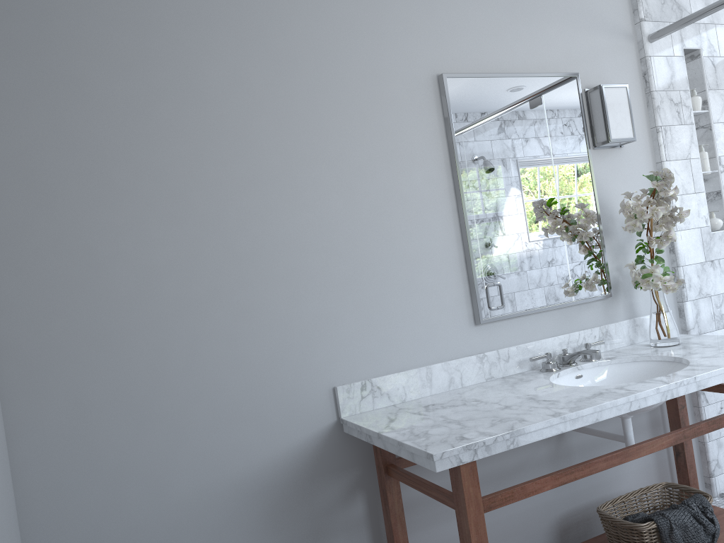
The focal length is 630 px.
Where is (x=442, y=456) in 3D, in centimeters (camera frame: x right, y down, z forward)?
(21, 47, 161)

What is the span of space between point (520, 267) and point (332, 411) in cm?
95

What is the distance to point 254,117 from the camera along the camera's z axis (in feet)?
6.98

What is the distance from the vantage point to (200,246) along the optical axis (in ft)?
6.64

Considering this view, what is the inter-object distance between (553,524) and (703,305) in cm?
343

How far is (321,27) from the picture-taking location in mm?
2248

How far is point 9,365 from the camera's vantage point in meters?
1.78

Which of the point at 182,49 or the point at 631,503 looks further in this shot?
the point at 631,503

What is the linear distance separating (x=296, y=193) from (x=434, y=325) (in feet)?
2.34

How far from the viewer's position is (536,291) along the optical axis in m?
2.53

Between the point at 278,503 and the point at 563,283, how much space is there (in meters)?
1.42

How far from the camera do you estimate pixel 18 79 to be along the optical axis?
6.03 feet

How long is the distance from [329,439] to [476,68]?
1.55 m

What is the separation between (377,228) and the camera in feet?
7.50

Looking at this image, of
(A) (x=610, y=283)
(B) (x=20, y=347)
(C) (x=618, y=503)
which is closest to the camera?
(B) (x=20, y=347)

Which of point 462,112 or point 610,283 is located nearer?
point 462,112

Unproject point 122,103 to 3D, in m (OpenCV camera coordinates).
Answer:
(-0.75, -0.52, 1.95)

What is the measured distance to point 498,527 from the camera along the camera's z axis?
2.41 metres

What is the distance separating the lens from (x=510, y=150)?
2.52m

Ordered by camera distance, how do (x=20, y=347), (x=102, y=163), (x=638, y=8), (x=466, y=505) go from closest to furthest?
(x=466, y=505)
(x=20, y=347)
(x=102, y=163)
(x=638, y=8)

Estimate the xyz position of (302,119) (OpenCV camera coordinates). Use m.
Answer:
(-0.21, -0.53, 2.20)

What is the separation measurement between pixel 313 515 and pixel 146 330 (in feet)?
2.74
